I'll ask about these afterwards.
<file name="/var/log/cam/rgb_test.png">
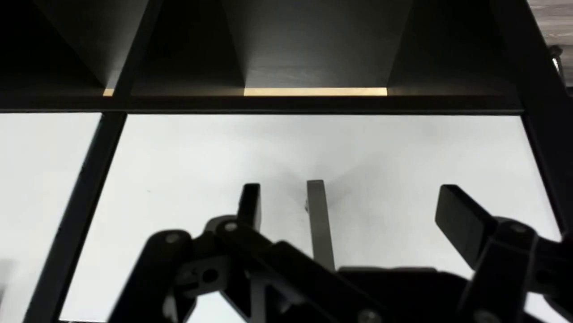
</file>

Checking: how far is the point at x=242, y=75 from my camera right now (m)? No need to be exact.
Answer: 0.76
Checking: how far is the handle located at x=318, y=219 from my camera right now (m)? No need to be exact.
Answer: 0.20
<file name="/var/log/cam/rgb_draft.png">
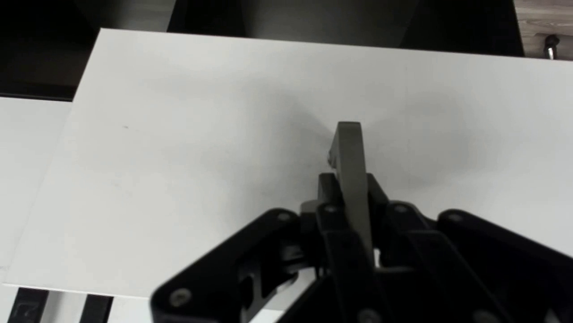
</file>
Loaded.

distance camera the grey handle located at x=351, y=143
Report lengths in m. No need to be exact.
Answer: 0.16
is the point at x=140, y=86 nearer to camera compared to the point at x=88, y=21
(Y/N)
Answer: Y
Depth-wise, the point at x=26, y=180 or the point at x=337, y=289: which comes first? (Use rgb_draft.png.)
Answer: point at x=337, y=289
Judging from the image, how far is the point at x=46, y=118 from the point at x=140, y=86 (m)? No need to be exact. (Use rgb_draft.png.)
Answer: 0.18
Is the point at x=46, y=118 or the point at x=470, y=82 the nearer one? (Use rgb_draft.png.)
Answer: point at x=470, y=82
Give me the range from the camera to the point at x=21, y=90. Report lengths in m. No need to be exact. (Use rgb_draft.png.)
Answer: 0.33
